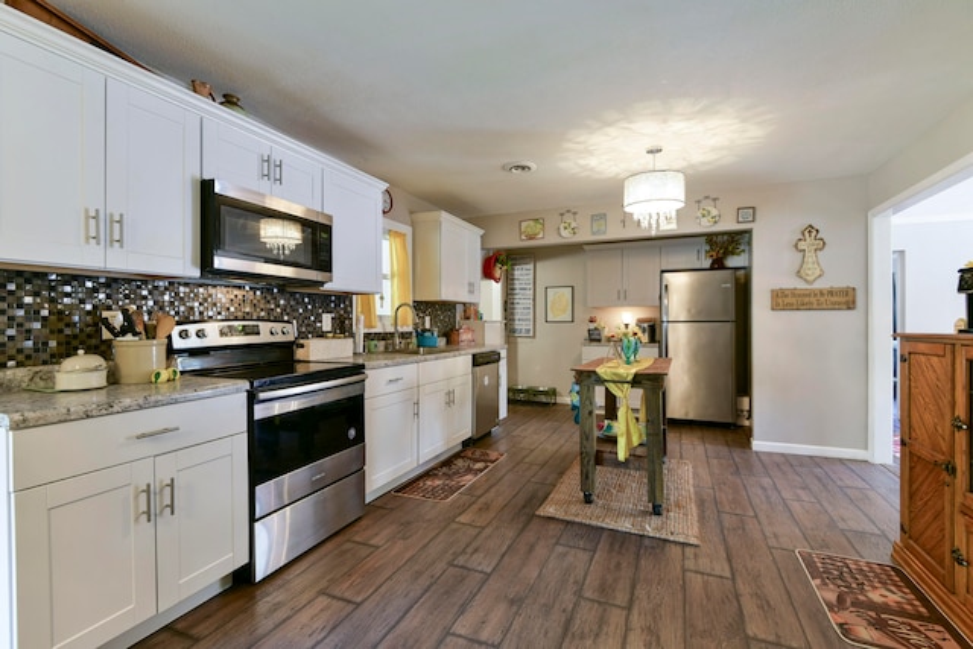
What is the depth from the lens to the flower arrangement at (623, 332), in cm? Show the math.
Edge pixels: (605, 331), (645, 333)
Physical size across the view ~ 31.0 cm
Size in pixels = sqrt((645 - 605)**2 + (333 - 331)**2) = 40 px
Focal length ~ 450 px
Distance from the camera = focal length * physical size / size in pixels = 450 * 31.0 / 40 = 348.8 cm
